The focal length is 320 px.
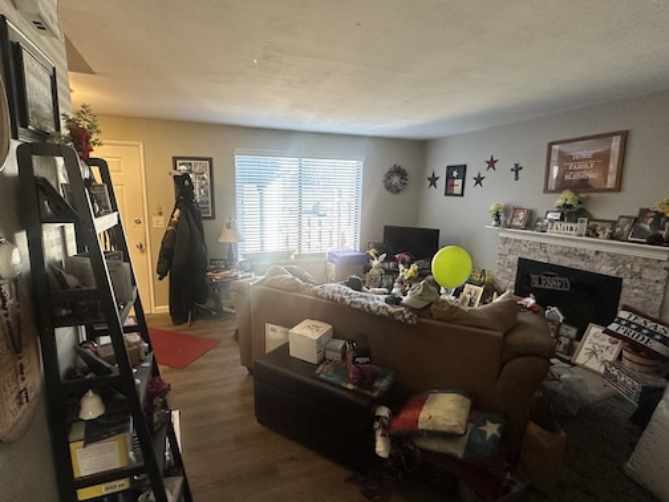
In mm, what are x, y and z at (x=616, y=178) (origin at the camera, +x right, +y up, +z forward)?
(2502, 643, 3055)

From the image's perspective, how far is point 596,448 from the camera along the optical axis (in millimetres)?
2032

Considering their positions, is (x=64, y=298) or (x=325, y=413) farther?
(x=325, y=413)

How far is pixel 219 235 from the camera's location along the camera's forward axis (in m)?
4.10

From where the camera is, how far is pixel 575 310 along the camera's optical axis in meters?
3.41

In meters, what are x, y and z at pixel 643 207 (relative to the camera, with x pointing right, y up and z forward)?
(2.61, 0.36, 2.93)

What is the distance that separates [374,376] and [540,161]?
3.15m

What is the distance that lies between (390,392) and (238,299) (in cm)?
141

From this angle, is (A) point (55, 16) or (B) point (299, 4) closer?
(A) point (55, 16)

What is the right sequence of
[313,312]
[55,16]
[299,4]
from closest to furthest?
1. [55,16]
2. [299,4]
3. [313,312]

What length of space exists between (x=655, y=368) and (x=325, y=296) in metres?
2.68

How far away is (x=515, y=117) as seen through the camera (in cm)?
368

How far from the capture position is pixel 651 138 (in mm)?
2849

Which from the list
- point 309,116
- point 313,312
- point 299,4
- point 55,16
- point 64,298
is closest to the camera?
point 64,298

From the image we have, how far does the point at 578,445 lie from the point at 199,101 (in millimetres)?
3828

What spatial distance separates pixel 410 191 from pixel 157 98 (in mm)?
3830

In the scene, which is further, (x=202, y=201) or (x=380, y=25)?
(x=202, y=201)

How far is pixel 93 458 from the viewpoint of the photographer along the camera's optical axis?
0.99 m

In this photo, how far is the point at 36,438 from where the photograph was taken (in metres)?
0.89

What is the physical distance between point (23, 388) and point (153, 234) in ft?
11.2

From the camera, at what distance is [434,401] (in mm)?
1697

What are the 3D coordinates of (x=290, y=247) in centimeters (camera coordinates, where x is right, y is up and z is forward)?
(-68, 5, 477)

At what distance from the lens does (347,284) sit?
2.98m
